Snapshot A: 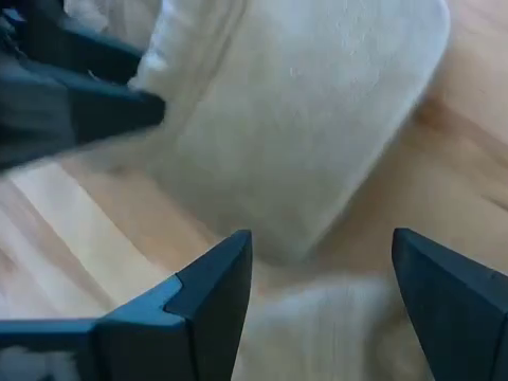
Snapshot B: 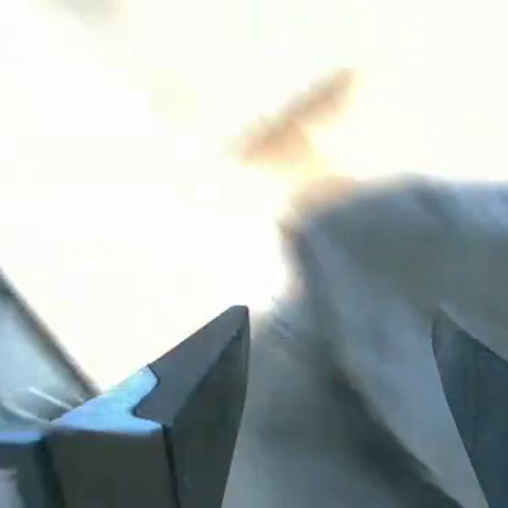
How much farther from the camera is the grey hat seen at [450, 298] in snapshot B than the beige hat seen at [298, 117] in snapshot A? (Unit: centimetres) 4.4 cm
